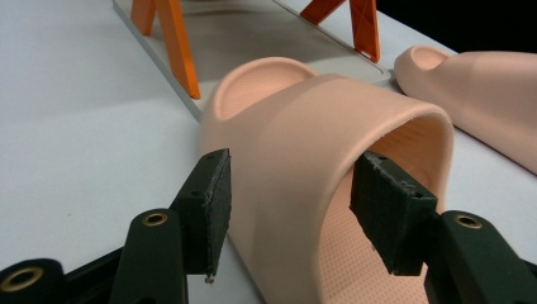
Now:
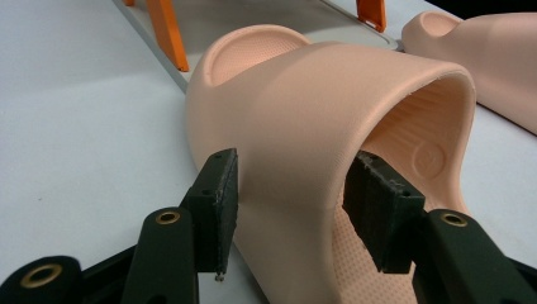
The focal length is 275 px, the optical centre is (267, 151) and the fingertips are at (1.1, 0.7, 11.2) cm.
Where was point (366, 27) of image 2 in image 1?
[362, 57]
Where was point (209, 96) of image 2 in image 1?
[220, 130]
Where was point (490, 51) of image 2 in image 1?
[474, 85]
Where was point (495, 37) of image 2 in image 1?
[478, 73]
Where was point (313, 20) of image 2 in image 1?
[314, 50]
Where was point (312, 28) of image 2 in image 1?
[314, 58]
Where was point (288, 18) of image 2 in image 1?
[291, 47]
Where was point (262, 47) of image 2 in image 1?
[271, 78]
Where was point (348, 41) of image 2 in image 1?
[346, 72]
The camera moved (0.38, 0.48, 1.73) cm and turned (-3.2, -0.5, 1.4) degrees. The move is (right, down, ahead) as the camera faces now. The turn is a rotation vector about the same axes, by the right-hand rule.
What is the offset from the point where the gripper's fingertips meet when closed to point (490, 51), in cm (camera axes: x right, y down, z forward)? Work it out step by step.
Match in image 1: (474, 85)
Lens distortion: small
With the camera's turn undone = (474, 85) rotated by (3.2, 0.5, -1.4) degrees = (479, 63)
Parallax in y = 63 - 51 = 12 px
Pixels from centre = 63 - 151 = -88 px
Depth = (focal length · move down - pixels from centre · move ahead) / parallax = (275 · 0.48 - (-88) · 1.73) / 12 = (132 - (-152.24)) / 12 = 284.24 / 12 = 23.7 cm
Right of the camera ≈ 19.5 cm
Down from the camera ≈ -8.7 cm
Offset = (right, down, depth) - fingertips = (19.5, -8.7, 23.7) - (1.1, 0.7, 11.2) = (18.4, -9.4, 12.5) cm
Between the fingers? no
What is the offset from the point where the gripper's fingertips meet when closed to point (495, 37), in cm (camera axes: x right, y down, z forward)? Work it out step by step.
Match in image 1: (478, 73)
Lens distortion: small
With the camera's turn undone = (478, 73) rotated by (3.2, 0.5, -1.4) degrees = (484, 50)
Parallax in y = 50 - 37 = 13 px
Pixels from centre = 50 - 151 = -101 px
Depth = (focal length · move down - pixels from centre · move ahead) / parallax = (275 · 0.48 - (-101) · 1.73) / 13 = (132 - (-174.73)) / 13 = 306.73 / 13 = 23.6 cm
Right of the camera ≈ 19.8 cm
Down from the camera ≈ -9.9 cm
Offset = (right, down, depth) - fingertips = (19.8, -9.9, 23.6) - (1.1, 0.7, 11.2) = (18.7, -10.6, 12.4) cm
Between the fingers? no
